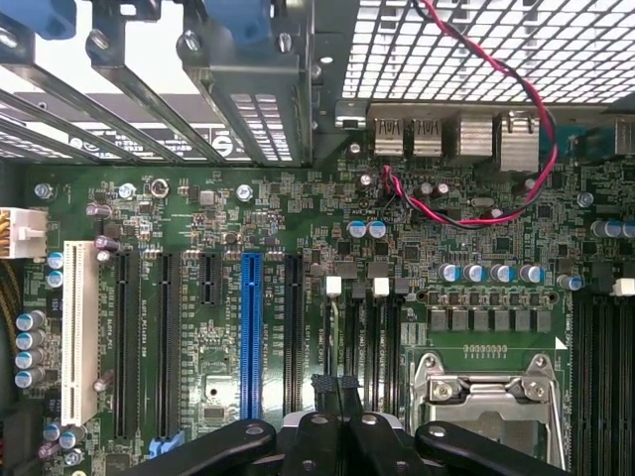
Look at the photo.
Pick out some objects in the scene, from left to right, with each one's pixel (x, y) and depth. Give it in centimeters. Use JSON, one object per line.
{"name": "silver cylindrical capacitor", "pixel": [25, 379], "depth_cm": 18.6}
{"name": "white power connector", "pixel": [25, 235], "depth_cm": 17.8}
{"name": "silver cylindrical capacitor", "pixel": [28, 359], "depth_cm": 18.6}
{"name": "silver cylindrical capacitor", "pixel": [28, 321], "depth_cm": 18.6}
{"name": "silver cylindrical capacitor", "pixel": [30, 340], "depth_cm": 18.6}
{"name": "silver cylindrical capacitor", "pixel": [71, 436], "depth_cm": 18.7}
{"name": "white expansion slot", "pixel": [79, 344], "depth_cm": 18.2}
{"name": "silver cylindrical capacitor", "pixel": [96, 210], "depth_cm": 18.5}
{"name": "silver cylindrical capacitor", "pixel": [101, 242], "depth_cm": 18.4}
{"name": "black memory slot", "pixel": [126, 269], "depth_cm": 18.6}
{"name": "black memory slot", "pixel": [168, 279], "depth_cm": 19.2}
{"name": "black expansion slot", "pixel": [210, 272], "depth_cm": 18.9}
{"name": "blue expansion slot", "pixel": [252, 263], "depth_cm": 18.9}
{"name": "black memory slot", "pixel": [294, 304], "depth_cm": 19.3}
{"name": "silver cylindrical capacitor", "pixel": [449, 273], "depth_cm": 18.9}
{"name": "silver cylindrical capacitor", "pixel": [473, 273], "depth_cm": 18.8}
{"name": "silver cylindrical capacitor", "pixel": [499, 273], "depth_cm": 18.9}
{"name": "silver cylindrical capacitor", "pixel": [530, 274], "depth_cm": 18.9}
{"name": "silver cylindrical capacitor", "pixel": [567, 282], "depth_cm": 19.2}
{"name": "silver cylindrical capacitor", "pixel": [601, 229], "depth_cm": 19.4}

